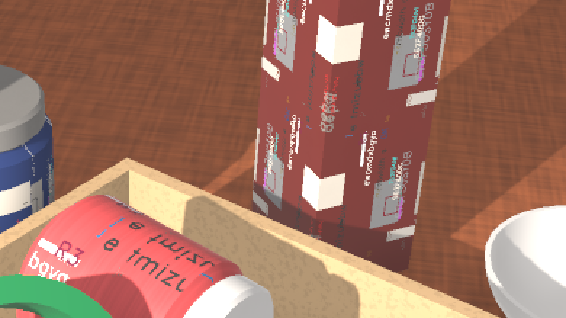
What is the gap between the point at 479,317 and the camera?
22.47 inches

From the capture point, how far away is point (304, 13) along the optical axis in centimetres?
64.1

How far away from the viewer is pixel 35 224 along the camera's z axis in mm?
609

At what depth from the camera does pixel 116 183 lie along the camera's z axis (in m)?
0.655

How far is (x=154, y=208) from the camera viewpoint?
661mm

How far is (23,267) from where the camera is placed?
538 mm
